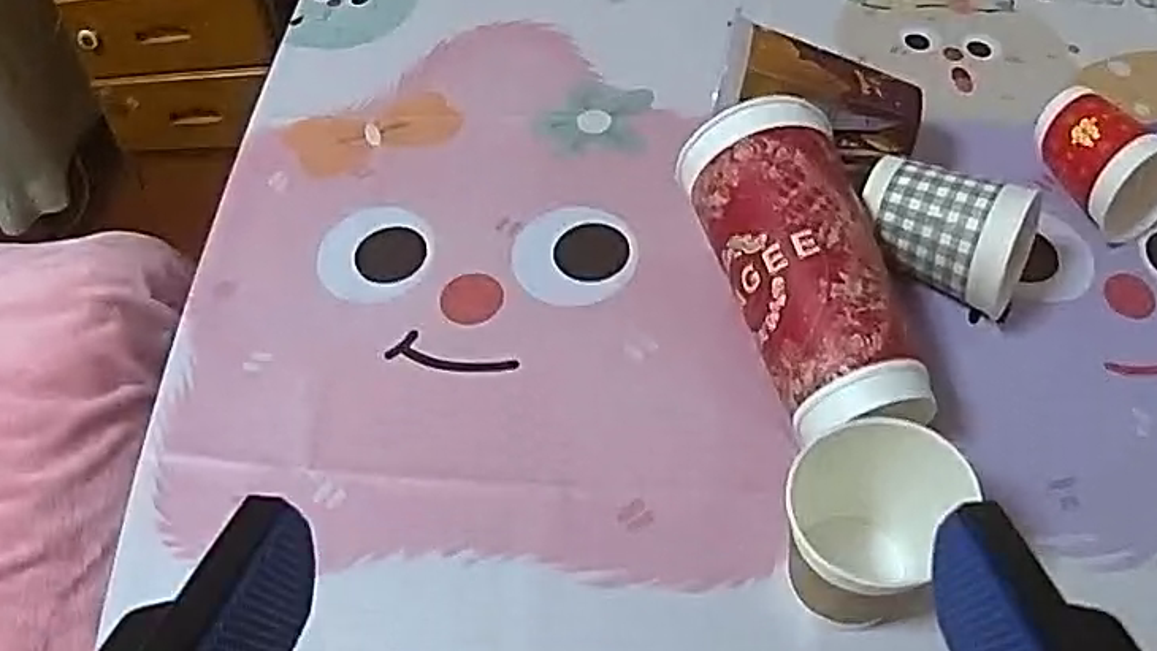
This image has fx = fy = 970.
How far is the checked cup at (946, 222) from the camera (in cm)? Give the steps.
Real span ≈ 6.3 cm
Edge pixels: (932, 285), (958, 173)
Apparent span = √((958 - 932)² + (285 - 173)²) = 115 px
Depth = focal length · real span / apparent span = 970 · 6.3 / 115 = 53.1 cm
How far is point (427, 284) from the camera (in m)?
0.555
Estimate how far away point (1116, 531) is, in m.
0.444
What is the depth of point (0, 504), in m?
0.590
